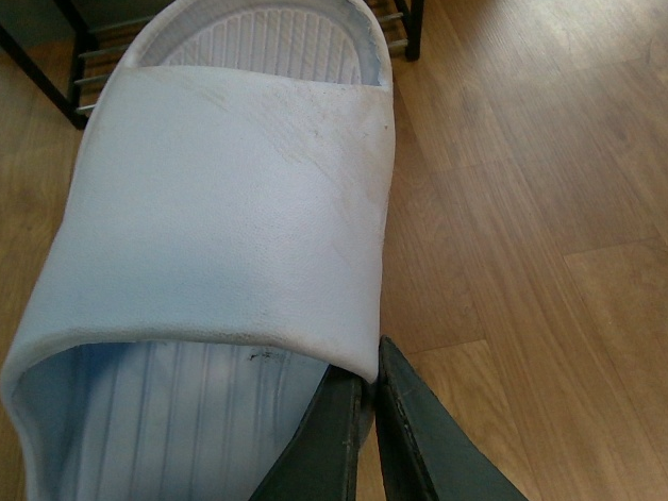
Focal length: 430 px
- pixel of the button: Not in this picture.
